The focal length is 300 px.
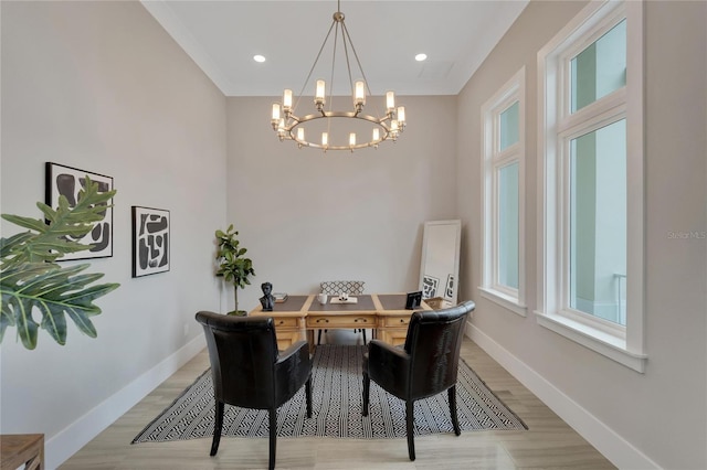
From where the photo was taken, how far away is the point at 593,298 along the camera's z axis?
2.28 meters

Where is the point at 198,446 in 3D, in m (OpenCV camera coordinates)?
(-1.06, 1.44, 2.08)

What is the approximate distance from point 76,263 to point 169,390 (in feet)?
4.89

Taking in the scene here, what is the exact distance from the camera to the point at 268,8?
3.00 m

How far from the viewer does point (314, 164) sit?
4699 mm

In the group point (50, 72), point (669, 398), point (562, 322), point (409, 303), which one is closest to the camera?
point (669, 398)

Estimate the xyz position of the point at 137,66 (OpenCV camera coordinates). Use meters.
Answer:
(-1.87, -1.46, 2.64)

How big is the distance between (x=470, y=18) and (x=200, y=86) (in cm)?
322

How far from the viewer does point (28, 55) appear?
5.74 feet

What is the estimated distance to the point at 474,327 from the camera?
4.04m

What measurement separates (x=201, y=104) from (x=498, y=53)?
3.56 metres

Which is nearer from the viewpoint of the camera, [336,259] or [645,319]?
[645,319]

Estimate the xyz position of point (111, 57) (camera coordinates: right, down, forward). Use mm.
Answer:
(-1876, -1372, 2357)

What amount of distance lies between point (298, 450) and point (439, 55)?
439 centimetres

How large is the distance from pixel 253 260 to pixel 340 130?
2416 mm

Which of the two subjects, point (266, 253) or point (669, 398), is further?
point (266, 253)

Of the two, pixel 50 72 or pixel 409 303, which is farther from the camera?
pixel 409 303

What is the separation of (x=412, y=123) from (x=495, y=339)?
3.24 metres

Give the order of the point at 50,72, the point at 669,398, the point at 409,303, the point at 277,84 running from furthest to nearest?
the point at 277,84 → the point at 409,303 → the point at 50,72 → the point at 669,398

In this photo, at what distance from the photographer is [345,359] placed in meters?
3.52

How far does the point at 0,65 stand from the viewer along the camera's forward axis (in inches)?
63.6

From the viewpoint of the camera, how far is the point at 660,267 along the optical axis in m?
1.63

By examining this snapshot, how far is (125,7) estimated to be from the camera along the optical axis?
250 centimetres
